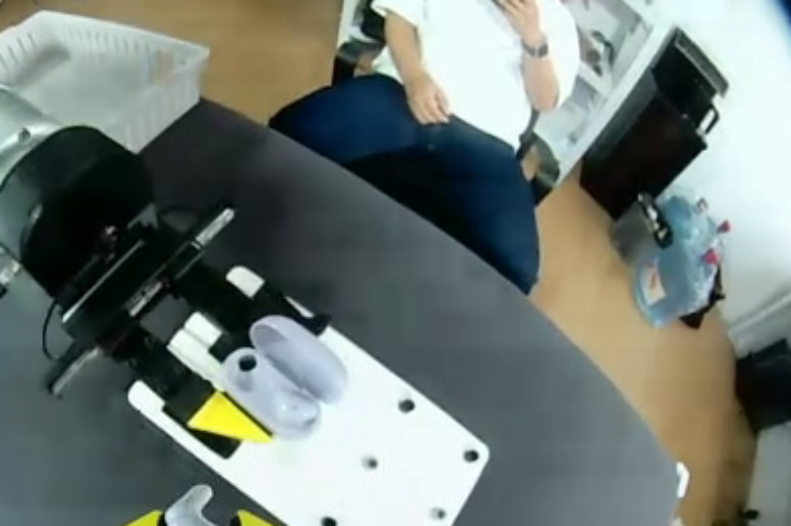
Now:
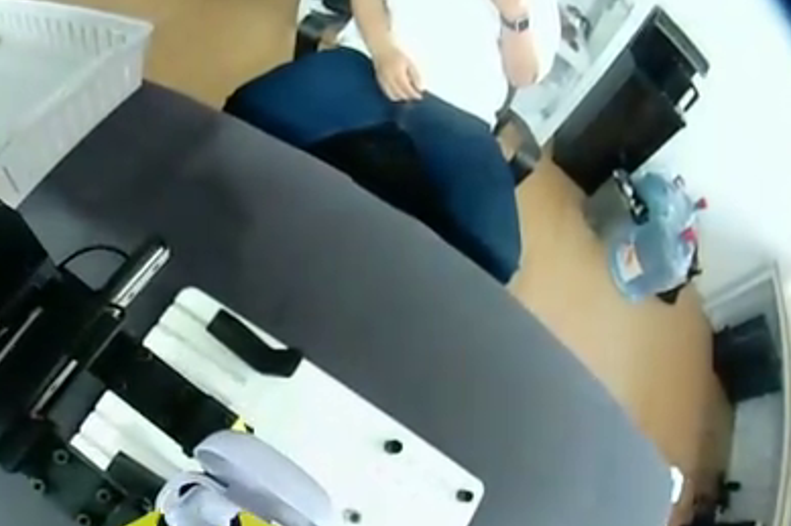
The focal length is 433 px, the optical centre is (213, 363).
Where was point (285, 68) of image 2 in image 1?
[324, 91]
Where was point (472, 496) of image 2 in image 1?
[478, 457]
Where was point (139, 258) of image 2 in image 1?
[211, 214]
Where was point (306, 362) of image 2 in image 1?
[331, 328]
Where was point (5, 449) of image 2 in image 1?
[107, 337]
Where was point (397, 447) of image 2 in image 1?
[410, 406]
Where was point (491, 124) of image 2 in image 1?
[514, 147]
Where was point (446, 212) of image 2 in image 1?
[469, 226]
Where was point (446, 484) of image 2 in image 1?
[454, 444]
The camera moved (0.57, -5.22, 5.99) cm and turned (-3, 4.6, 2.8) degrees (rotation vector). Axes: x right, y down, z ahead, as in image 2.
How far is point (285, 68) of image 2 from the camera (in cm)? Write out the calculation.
Same point in image 1: (324, 91)
Lens distortion: too large to triangulate
Estimated depth: about 70.4 cm
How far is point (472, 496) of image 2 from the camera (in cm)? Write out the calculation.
Same point in image 1: (478, 457)
Lens distortion: too large to triangulate
Estimated depth: about 28.7 cm
